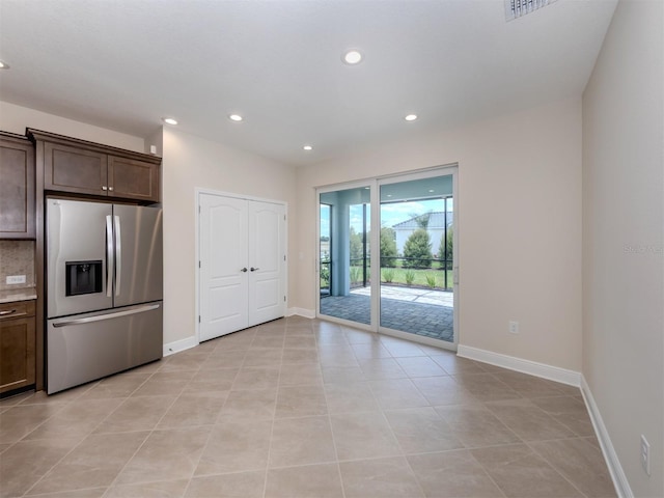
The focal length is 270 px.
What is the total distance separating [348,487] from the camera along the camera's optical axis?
1.54 metres

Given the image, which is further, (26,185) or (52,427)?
(26,185)

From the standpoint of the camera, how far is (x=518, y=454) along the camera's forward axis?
176 centimetres

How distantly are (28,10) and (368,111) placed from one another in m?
2.60

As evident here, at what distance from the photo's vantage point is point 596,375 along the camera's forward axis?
6.93 feet

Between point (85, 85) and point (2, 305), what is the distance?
2.07 meters

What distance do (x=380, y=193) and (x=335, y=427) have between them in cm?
320

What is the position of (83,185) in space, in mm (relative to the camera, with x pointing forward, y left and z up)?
(2766, 2524, 648)

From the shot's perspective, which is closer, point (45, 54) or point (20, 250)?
point (45, 54)

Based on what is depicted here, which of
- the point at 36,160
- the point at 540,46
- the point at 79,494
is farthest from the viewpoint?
the point at 36,160

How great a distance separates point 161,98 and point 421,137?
3012mm

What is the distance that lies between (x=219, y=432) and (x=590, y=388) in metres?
2.99

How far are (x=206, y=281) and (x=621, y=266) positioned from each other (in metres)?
4.16

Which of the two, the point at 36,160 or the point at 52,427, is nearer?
the point at 52,427

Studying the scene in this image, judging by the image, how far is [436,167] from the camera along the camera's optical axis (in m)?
3.59

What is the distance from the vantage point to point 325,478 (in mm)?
1597

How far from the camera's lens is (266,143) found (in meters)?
3.93

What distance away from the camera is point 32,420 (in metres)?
2.13

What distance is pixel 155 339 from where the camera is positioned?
3182 millimetres

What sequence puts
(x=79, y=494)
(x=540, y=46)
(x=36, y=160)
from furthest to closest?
(x=36, y=160), (x=540, y=46), (x=79, y=494)

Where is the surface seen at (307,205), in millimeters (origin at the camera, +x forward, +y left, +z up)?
(5059, 453, 800)

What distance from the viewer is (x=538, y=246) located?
2814 millimetres

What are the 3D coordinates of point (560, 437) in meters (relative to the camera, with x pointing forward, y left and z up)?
(1.91, -1.61, -1.32)
